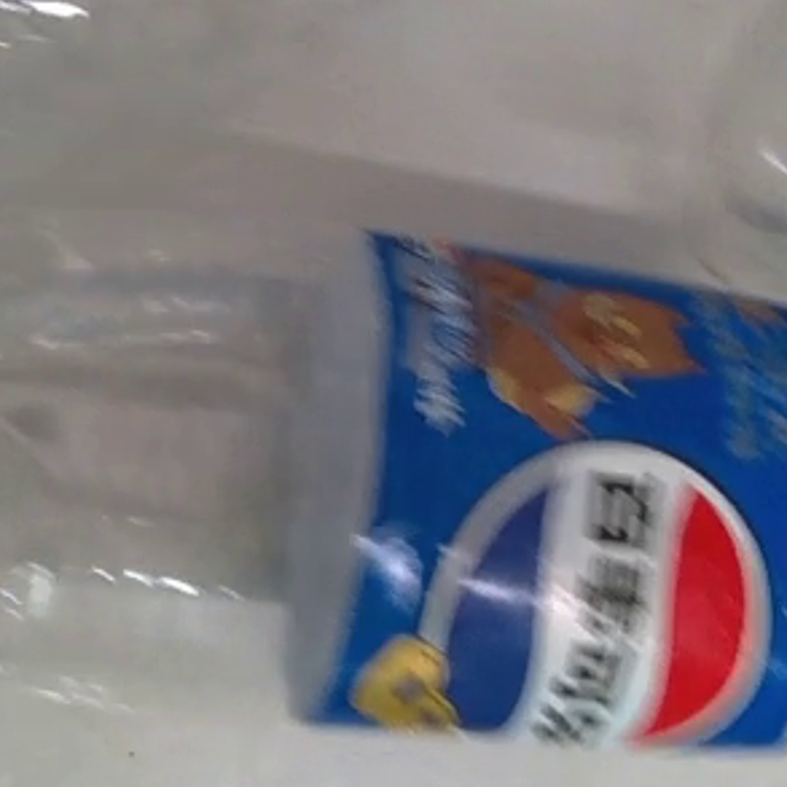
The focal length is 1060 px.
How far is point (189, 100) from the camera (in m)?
0.182
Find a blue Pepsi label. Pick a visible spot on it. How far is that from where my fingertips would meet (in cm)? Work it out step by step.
Where the fingertips would meet: at (292, 778), depth ≈ 9.4 cm
Blue Pepsi label: at (600, 535), depth ≈ 14.3 cm
Forward = object depth - fingertip depth = 14.3 - 9.4 = 4.9 cm
Right of the fingertips ≈ 4.2 cm
Down from the fingertips ≈ -1.4 cm
Distance = sqrt(forward^2 + right^2 + down^2) = sqrt(4.9^2 + 4.2^2 + (-1.4)^2) = 6.6 cm
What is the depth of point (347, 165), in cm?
18.7
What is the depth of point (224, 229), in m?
0.183
